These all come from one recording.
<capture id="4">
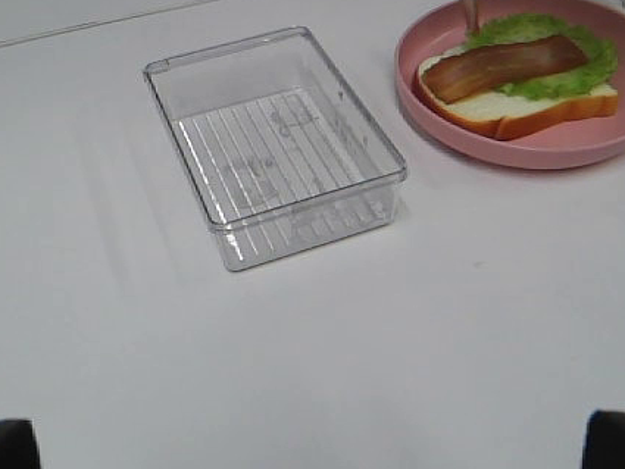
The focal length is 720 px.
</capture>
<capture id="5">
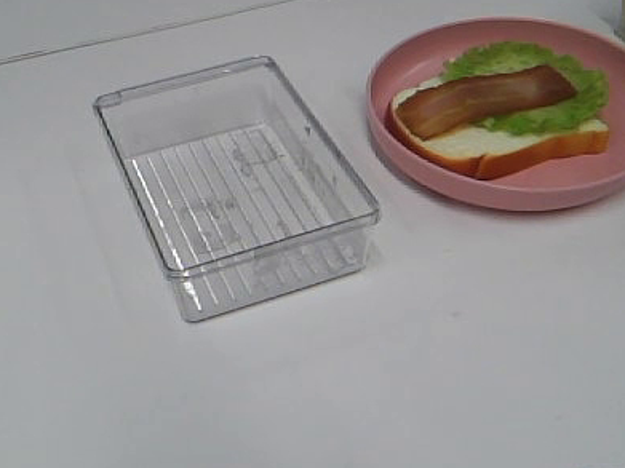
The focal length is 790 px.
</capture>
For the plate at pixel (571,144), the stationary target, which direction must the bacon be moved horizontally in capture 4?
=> Right.
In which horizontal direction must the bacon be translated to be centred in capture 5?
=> Left.
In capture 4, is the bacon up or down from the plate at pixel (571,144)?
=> Up.
